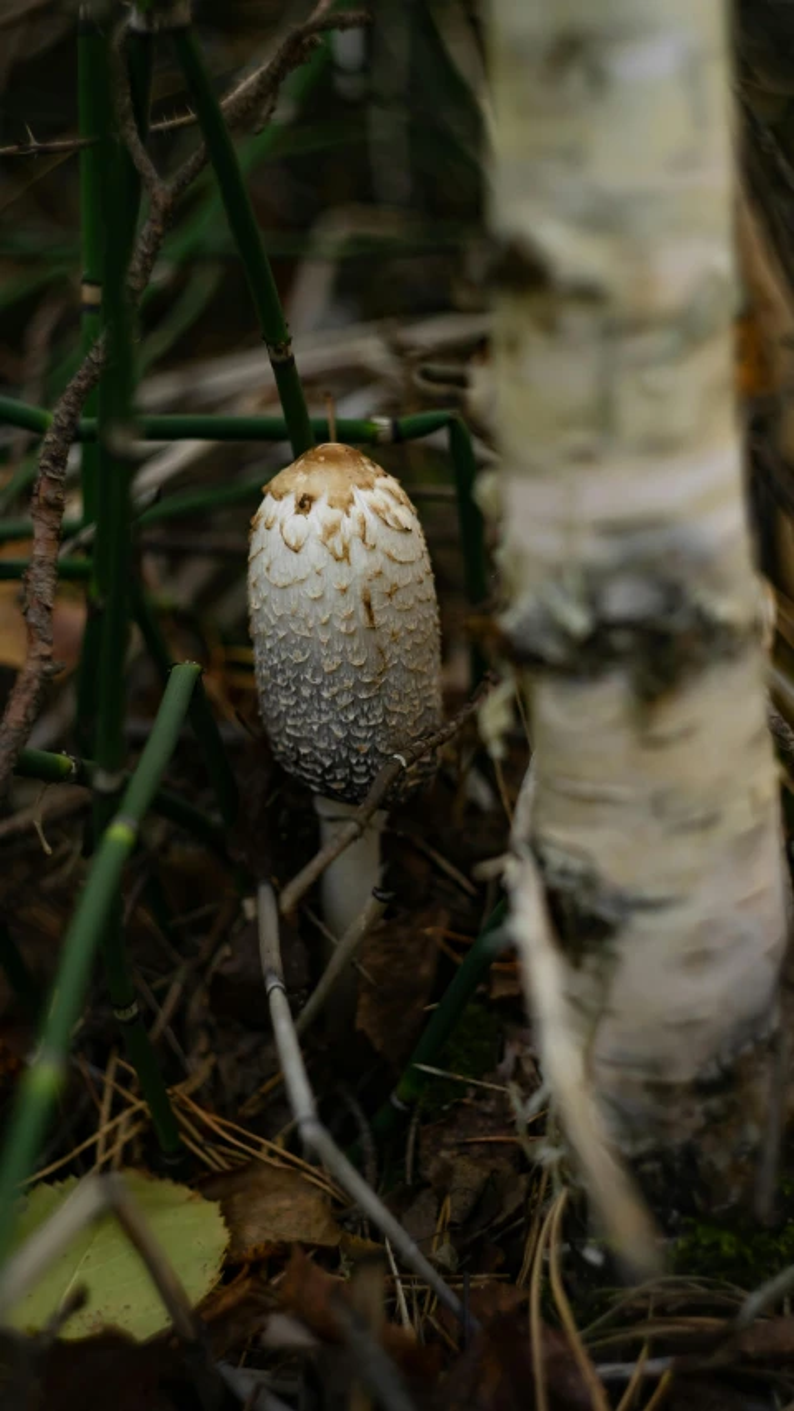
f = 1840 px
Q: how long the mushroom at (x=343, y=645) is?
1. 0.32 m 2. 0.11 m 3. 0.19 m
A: 2
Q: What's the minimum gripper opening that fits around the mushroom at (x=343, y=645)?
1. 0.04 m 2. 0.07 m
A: 1
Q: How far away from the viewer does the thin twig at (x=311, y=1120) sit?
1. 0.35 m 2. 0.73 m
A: 1
